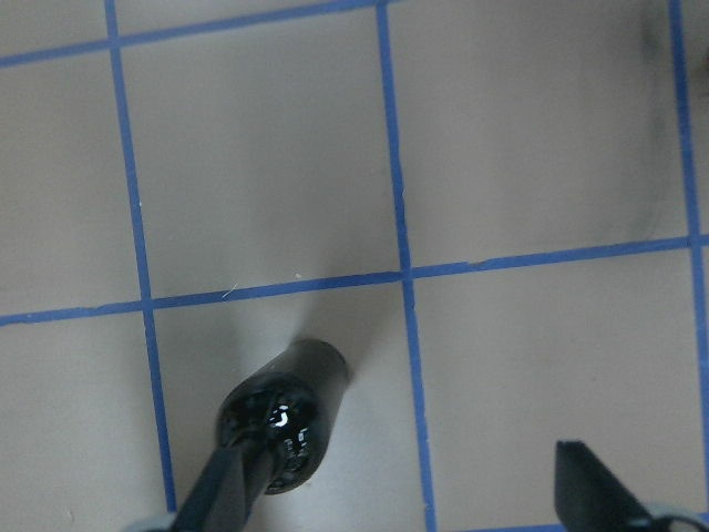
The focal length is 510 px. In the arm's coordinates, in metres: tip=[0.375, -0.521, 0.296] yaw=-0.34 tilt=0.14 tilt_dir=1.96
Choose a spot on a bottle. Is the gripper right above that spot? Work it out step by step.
Bottle: at (283, 426)
Going straight down, the gripper lands at: (403, 335)
Offset right in the picture ≈ -0.068 m
Offset up in the picture ≈ -0.032 m
Picture right, in the arm's axes = (cos(yaw), sin(yaw)) = (cos(-0.34), sin(-0.34)) = (0.943, -0.333)
Picture up, in the arm's axes = (-sin(yaw), cos(yaw)) = (0.333, 0.943)
Move = offset right × picture right + offset up × picture up = -0.068 × (0.943, -0.333) + (-0.032) × (0.333, 0.943) = (-0.075, -0.008) m
Target = tip + move = (0.375, -0.521) + (-0.075, -0.008) = (0.300, -0.529) m
Length of the move = √((-0.075)² + (-0.008)²) = 0.075 m
Lined up (within 0.02 m)? 0.075 ≥ 0.02, so no
